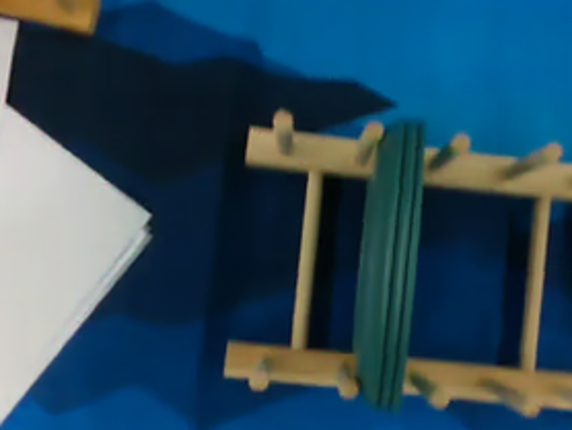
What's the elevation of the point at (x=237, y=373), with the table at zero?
0.6 inches

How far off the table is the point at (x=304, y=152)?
0.8 inches

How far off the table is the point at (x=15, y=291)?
0.0 inches

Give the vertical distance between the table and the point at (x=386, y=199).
4.8 inches

